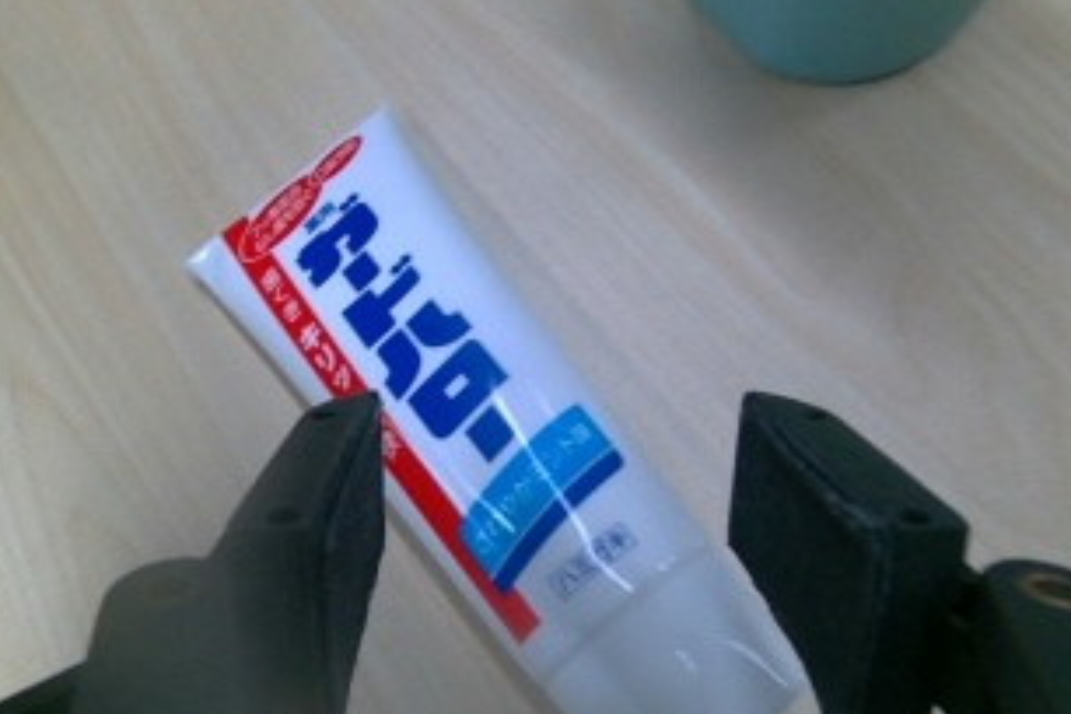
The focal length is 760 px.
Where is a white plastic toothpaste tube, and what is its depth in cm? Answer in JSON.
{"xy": [355, 281], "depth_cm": 15.6}
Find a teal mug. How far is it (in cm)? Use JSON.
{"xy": [834, 33], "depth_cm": 16.5}
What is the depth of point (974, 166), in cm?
17.1
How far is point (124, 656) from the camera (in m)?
0.061
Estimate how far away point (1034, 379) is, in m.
0.156
